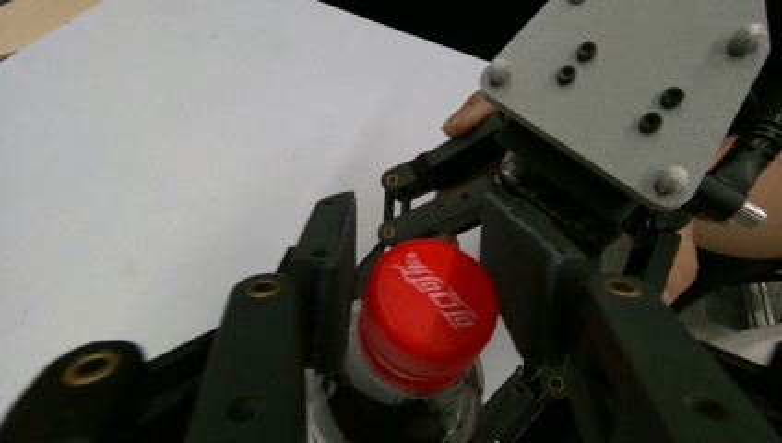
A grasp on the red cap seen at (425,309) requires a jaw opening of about 3 cm.
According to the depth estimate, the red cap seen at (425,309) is 8 cm from the camera.
